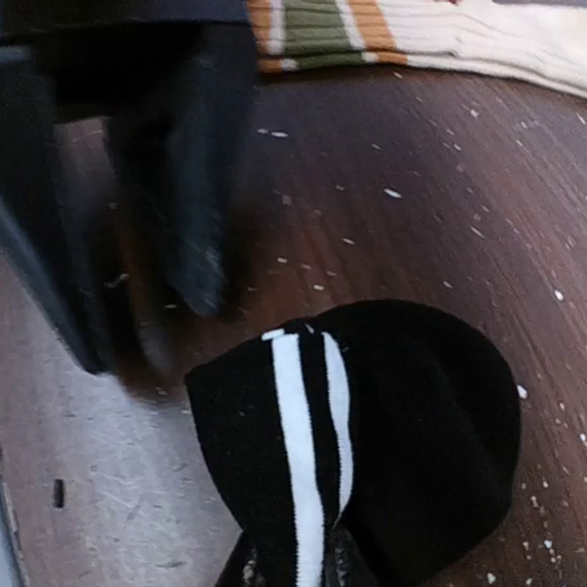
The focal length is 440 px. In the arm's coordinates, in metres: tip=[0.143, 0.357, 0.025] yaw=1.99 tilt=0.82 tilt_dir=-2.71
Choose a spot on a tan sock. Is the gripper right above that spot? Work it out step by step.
Tan sock: pixel (585, 52)
Spot straight below the gripper: (296, 545)
Error right in the picture ≈ 0.180 m
Error up in the picture ≈ 0.231 m
Picture right, in the arm's axes = (cos(yaw), sin(yaw)) = (cos(1.99), sin(1.99)) = (-0.407, 0.913)
Picture up, in the arm's axes = (-sin(yaw), cos(yaw)) = (-0.913, -0.407)
Move = error right × picture right + error up × picture up = 0.180 × (-0.407, 0.913) + 0.231 × (-0.913, -0.407) = (-0.284, 0.070) m
New position = tip + move = (0.143, 0.357) + (-0.284, 0.070) = (-0.141, 0.427) m
Distance to move = √((-0.284)² + 0.070²) = 0.292 m
Lined up (within 0.02 m)? 0.292 ≥ 0.02, so no
